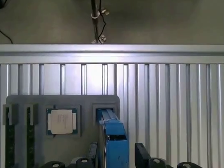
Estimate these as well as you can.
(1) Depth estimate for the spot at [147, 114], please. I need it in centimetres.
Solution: 31 cm
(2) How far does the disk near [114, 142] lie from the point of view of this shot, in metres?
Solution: 0.14 m
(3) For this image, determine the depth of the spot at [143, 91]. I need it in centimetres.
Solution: 31 cm
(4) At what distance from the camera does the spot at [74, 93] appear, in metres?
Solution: 0.30 m
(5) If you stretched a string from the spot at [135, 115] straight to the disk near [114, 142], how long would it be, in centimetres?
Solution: 17 cm
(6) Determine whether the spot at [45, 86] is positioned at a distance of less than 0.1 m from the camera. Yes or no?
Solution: no
